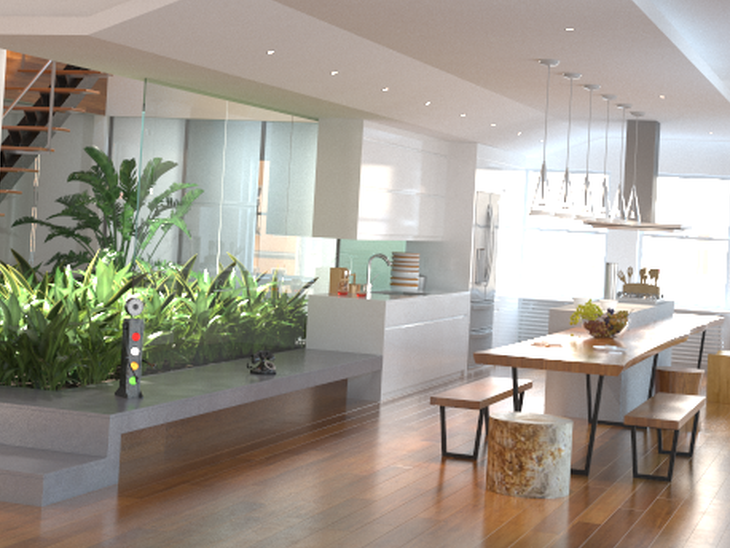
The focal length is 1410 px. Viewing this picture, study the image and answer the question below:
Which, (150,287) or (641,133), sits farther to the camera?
(641,133)

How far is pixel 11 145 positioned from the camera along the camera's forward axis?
1083cm

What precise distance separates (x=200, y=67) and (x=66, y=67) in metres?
3.86

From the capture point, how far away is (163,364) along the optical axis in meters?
9.34

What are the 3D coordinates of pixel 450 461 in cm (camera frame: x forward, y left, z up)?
(876, -52, -114)

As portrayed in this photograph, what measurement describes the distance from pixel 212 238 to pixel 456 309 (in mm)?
4031

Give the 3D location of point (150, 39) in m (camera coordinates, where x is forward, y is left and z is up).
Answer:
(7.15, 1.09, 1.20)

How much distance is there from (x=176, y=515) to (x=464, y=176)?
752cm

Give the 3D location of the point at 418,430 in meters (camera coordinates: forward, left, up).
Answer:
(9.95, -0.37, -1.09)

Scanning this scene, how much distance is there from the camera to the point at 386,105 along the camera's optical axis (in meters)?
10.6

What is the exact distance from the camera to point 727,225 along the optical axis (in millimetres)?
15594

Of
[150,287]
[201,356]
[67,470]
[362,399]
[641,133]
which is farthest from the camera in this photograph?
[641,133]

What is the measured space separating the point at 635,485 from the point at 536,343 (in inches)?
50.1

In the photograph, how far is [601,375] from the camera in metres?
8.46

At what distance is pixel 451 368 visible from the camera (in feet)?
43.8

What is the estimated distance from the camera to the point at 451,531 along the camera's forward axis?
22.2ft

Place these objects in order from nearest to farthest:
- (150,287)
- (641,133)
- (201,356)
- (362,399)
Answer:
(150,287)
(201,356)
(362,399)
(641,133)

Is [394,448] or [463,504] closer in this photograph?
[463,504]

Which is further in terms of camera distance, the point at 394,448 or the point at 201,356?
the point at 201,356

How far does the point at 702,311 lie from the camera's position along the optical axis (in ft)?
50.5

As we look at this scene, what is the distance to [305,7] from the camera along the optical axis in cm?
721

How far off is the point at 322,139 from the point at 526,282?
17.7 ft

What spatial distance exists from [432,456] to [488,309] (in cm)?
565
